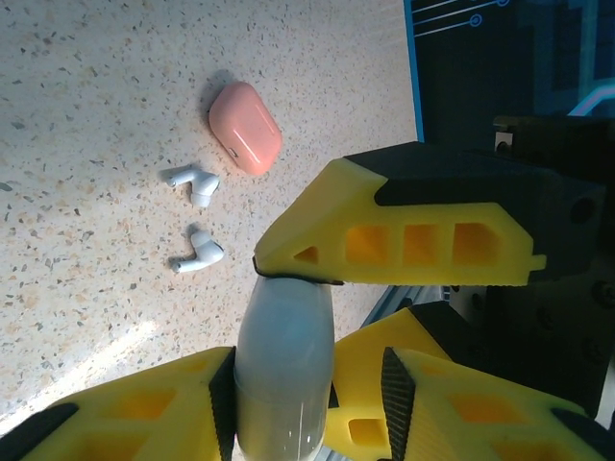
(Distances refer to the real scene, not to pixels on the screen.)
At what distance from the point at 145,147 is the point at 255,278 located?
12.3 cm

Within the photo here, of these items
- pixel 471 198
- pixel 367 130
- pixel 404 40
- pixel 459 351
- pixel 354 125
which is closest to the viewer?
pixel 471 198

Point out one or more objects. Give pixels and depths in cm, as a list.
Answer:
- shut pink case (245, 127): 24.1 cm
- table (77, 96): 17.3 cm
- white case (283, 375): 7.2 cm

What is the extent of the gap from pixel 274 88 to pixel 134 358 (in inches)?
8.57

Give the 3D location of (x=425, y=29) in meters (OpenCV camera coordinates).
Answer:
(0.195, -0.333, 0.615)

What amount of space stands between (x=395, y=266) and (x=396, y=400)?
0.03 meters

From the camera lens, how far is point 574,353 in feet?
0.33

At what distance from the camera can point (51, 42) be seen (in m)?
0.16

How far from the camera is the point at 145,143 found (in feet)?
0.67

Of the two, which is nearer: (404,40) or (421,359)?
(421,359)

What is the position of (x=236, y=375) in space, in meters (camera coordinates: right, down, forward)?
(-0.015, 0.030, 0.078)

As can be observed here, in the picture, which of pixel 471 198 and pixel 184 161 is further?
pixel 184 161

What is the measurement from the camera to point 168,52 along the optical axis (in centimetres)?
21.4

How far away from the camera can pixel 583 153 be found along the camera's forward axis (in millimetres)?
97

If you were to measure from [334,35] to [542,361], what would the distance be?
0.36 meters

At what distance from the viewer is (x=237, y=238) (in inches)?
10.46

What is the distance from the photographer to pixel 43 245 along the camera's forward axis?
16.2cm

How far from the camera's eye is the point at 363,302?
1.467ft
